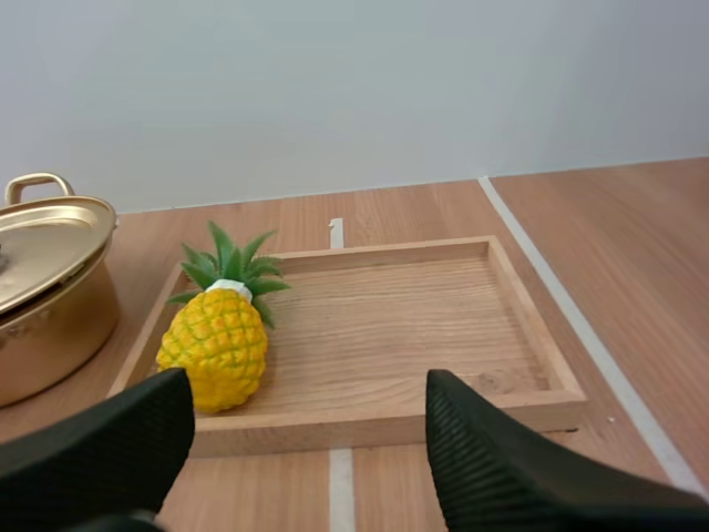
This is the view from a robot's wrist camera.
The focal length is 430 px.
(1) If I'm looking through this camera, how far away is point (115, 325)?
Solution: about 12.9 inches
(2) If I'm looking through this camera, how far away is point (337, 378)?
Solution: about 10.2 inches
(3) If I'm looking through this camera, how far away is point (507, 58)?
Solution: about 15.9 inches
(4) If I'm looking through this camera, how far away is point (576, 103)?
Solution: about 17.1 inches
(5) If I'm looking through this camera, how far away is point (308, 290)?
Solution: about 13.0 inches
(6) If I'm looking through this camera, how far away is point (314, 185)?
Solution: about 18.7 inches
